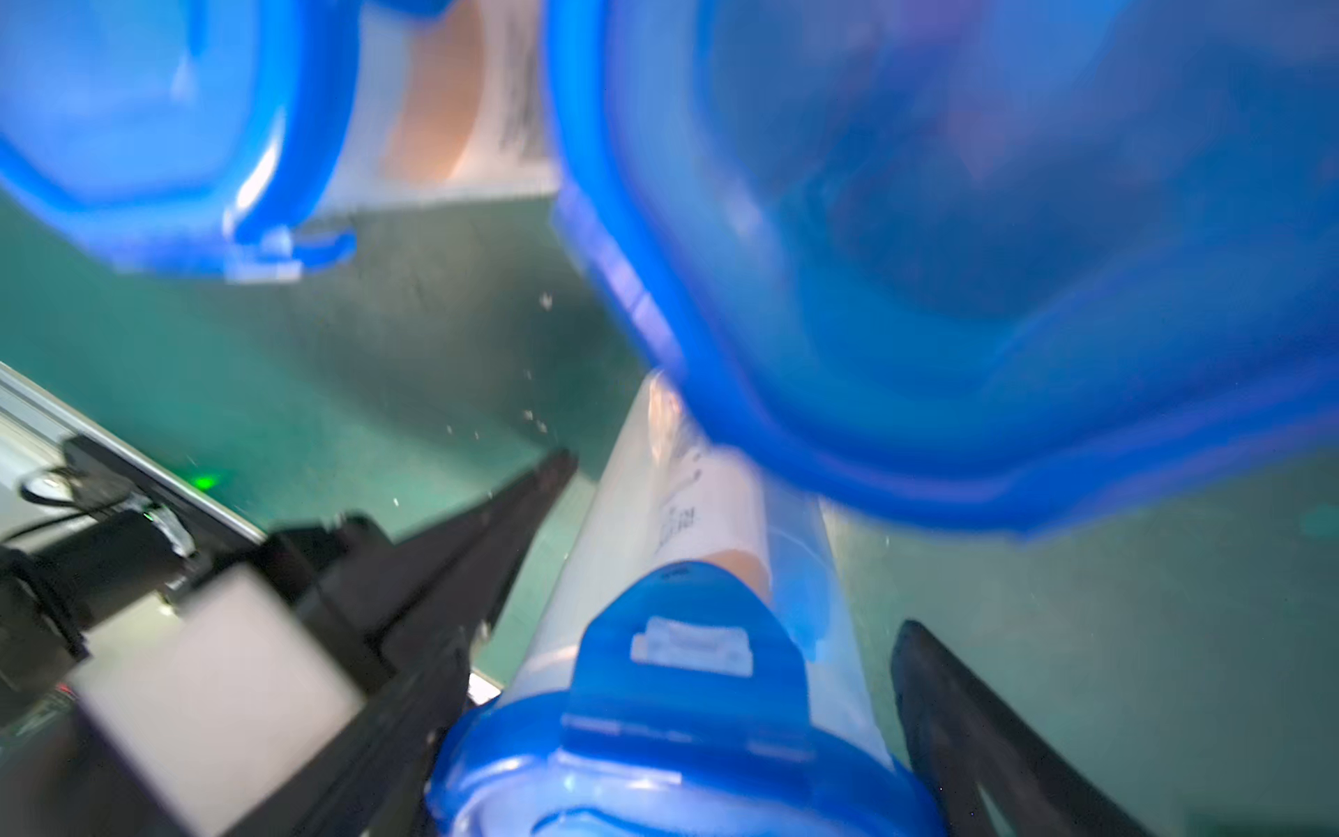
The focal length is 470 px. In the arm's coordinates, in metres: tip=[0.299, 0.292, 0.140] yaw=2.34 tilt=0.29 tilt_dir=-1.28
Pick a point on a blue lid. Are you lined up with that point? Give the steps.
Blue lid: pixel (174, 111)
Going straight down, the gripper lands at: (747, 415)
Error right in the image ≈ -0.068 m
Error up in the image ≈ 0.091 m
Image right, in the arm's axes = (cos(yaw), sin(yaw)) = (cos(2.34), sin(2.34)) = (-0.696, 0.718)
Image up, in the arm's axes = (-sin(yaw), cos(yaw)) = (-0.718, -0.696)
Move = error right · image right + error up · image up = -0.068 · (-0.696, 0.718) + 0.091 · (-0.718, -0.696) = (-0.018, -0.112) m
New position = tip + move = (0.299, 0.292) + (-0.018, -0.112) = (0.281, 0.180) m
Distance to move = √((-0.018)² + (-0.112)²) = 0.113 m
Lined up (within 0.02 m)? 0.113 ≥ 0.02, so no
